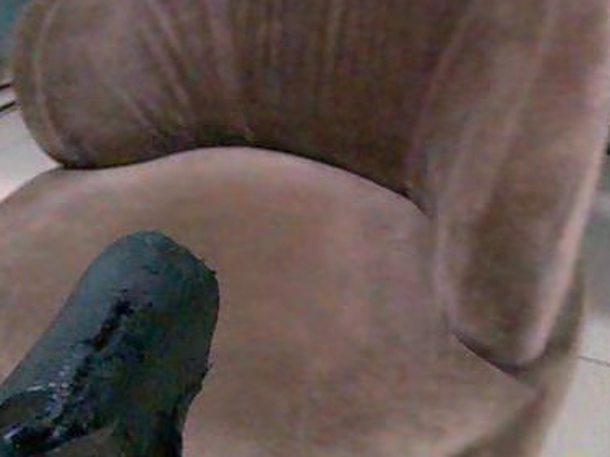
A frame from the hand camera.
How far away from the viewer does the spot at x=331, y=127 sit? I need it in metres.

About 0.948 m from the camera.

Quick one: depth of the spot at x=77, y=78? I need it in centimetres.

It's 97.6 cm away.

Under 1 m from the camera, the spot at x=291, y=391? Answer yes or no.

Yes.

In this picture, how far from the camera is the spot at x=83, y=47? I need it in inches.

It's about 38.2 in away.

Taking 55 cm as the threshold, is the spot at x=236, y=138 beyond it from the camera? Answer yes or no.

Yes.

